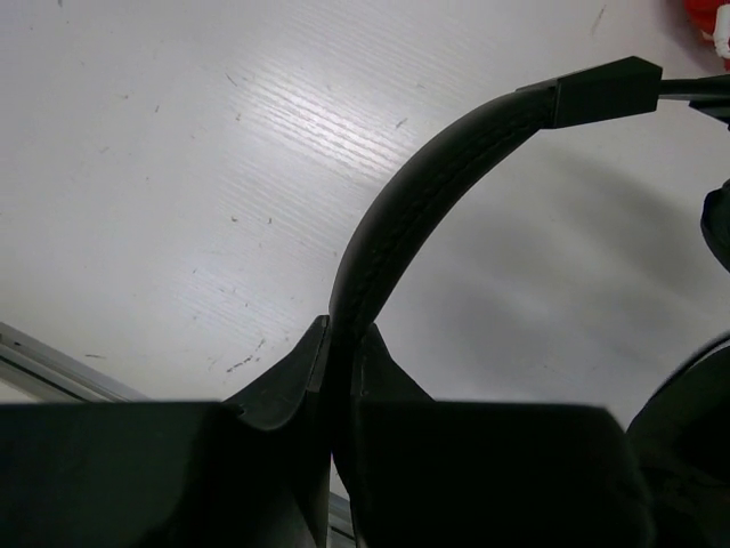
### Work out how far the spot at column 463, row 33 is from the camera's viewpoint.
0.279 metres

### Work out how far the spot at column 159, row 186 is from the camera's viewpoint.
0.315 metres

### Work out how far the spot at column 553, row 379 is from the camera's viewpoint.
0.320 metres

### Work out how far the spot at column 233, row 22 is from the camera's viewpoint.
0.289 metres

